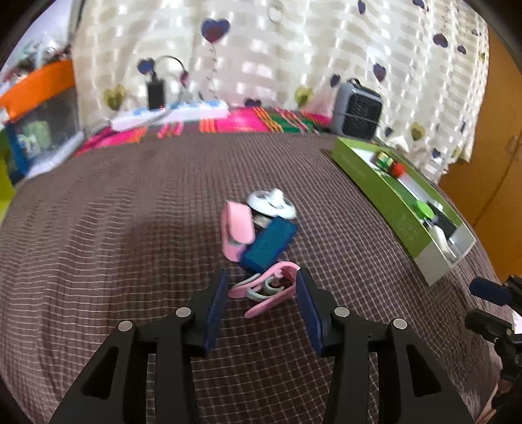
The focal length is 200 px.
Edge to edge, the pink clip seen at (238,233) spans 2.5 centimeters.
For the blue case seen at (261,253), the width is 2.1 centimeters.
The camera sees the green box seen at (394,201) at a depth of 18.9 centimeters.
